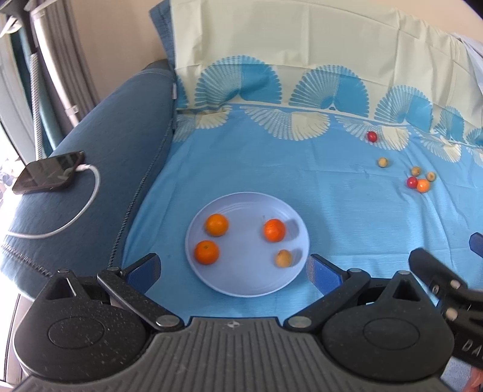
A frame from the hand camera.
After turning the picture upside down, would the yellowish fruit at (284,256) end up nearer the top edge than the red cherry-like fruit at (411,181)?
yes
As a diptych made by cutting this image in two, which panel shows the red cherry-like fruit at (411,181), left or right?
right
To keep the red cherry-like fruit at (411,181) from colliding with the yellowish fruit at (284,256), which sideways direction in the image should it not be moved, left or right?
left
